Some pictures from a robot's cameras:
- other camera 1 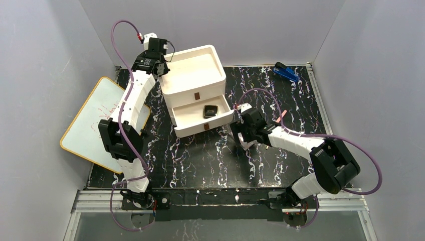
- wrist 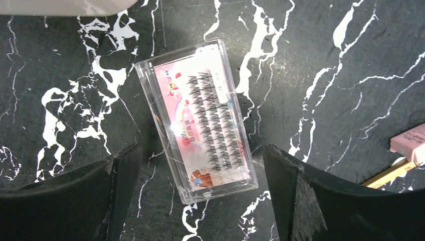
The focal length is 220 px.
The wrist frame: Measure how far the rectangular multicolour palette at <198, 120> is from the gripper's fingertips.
Roughly 31 mm

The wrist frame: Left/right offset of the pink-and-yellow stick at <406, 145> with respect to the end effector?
Right 153 mm

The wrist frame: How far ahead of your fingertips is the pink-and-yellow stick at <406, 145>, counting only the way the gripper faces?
Roughly 5 mm

